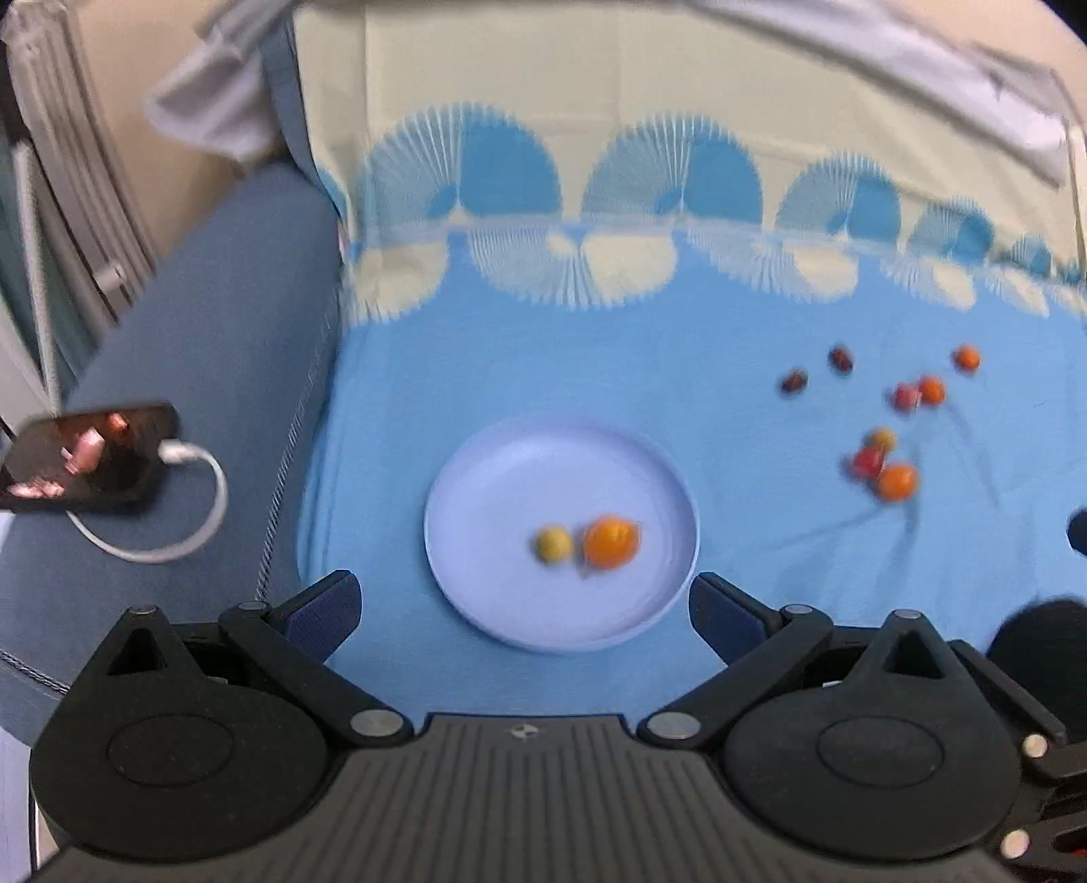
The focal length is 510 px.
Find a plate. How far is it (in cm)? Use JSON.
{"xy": [515, 469], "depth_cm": 40.8}
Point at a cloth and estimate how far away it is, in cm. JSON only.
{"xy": [611, 366], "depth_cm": 49.8}
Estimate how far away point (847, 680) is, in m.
0.063
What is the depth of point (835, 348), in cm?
48.7
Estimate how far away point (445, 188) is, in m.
0.571
